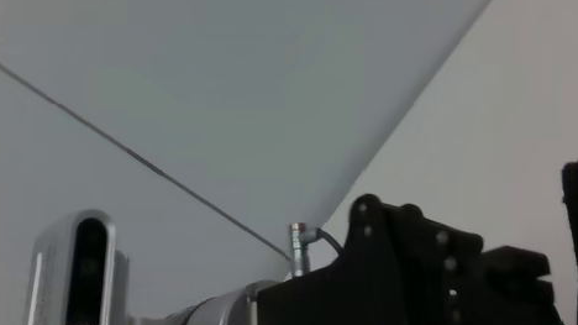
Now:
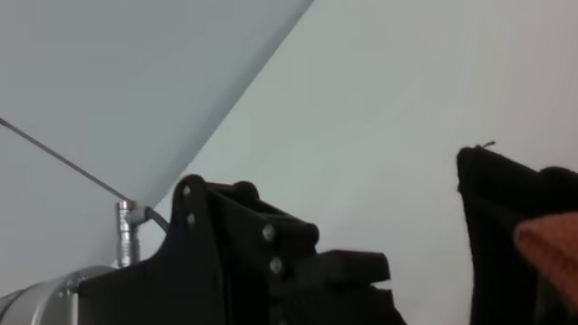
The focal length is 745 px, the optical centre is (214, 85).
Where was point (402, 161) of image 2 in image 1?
[545, 205]
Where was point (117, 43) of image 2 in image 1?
[262, 99]
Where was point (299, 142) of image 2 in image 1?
[442, 190]
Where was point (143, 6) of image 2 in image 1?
[285, 64]
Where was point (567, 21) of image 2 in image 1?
out of view
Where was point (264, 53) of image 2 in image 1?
[405, 105]
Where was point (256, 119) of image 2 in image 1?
[398, 169]
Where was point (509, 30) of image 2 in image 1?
out of view
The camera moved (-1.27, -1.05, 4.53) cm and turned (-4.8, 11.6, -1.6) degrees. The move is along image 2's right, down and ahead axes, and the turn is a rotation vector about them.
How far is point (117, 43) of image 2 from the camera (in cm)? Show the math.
Same point in image 1: (262, 99)
Lens distortion: small
Corrected for the turn = (262, 99) rotated by (4.8, -11.6, 1.6) degrees = (111, 35)
Shift in y = 35 − 43 = -8 px, too small to triangulate
Estimated depth ≈ 68.7 cm
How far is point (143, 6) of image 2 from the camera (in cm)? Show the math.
Same point in image 1: (285, 64)
Lens distortion: small
Corrected for the turn = (285, 64) rotated by (4.8, -11.6, 1.6) degrees = (135, 1)
Shift in x = 135 − 143 = -8 px, too small to triangulate
Estimated depth ≈ 68.8 cm
